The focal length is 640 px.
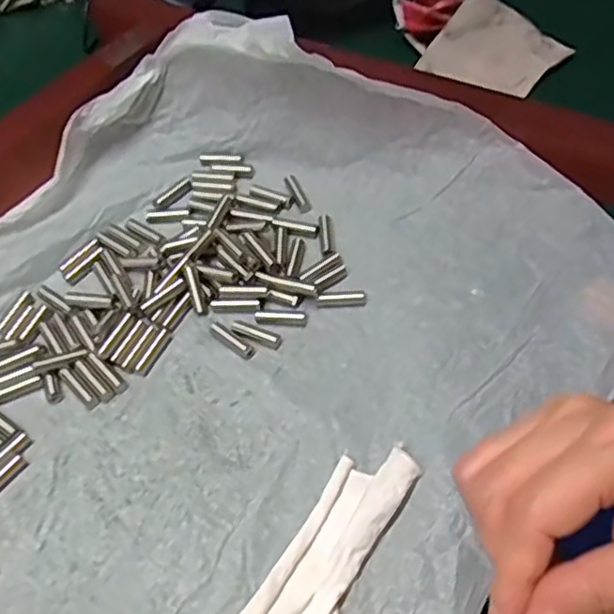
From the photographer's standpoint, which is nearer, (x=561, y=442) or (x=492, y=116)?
(x=561, y=442)

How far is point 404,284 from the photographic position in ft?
1.187

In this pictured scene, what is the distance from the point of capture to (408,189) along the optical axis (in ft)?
1.331

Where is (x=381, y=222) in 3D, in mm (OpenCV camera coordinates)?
(46, -51, 392)

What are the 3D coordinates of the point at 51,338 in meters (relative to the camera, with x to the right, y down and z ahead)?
(-0.143, 0.018, 0.372)

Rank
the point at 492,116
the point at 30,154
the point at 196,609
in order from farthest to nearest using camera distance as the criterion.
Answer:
1. the point at 30,154
2. the point at 492,116
3. the point at 196,609

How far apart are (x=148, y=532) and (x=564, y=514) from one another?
20.1 centimetres

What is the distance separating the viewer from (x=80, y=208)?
42.3cm

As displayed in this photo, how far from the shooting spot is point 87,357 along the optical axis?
1.181 ft

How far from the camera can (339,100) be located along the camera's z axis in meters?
0.407

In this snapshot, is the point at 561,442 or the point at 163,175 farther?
the point at 163,175

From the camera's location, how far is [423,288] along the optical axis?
1.170 feet

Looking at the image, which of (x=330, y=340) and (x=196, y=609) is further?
(x=330, y=340)

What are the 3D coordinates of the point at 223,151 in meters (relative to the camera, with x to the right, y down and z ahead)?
(-0.054, -0.102, 0.439)

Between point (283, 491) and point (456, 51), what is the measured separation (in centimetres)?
33.1

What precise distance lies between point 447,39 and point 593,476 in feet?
1.228

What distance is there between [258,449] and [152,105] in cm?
25.0

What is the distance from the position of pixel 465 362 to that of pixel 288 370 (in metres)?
0.094

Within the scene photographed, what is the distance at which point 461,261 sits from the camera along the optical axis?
36.3 cm

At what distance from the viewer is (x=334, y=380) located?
33.8 cm

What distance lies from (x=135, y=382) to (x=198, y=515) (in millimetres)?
88

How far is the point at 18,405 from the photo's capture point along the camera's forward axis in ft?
1.157

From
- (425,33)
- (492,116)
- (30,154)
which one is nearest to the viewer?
(492,116)
